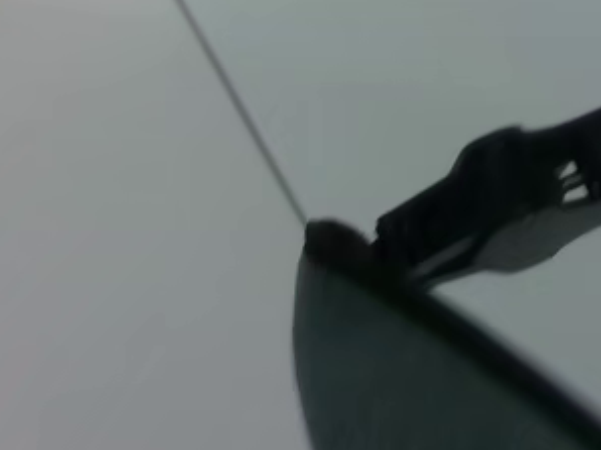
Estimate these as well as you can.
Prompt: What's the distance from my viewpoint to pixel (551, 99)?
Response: 71.8 cm

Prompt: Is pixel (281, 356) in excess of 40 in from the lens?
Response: nope

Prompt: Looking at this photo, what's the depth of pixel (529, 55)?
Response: 73.1 cm

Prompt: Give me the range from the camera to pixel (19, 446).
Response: 50.2 cm

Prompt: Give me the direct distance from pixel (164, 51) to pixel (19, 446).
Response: 22.6 cm

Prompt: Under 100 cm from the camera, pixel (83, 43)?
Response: yep

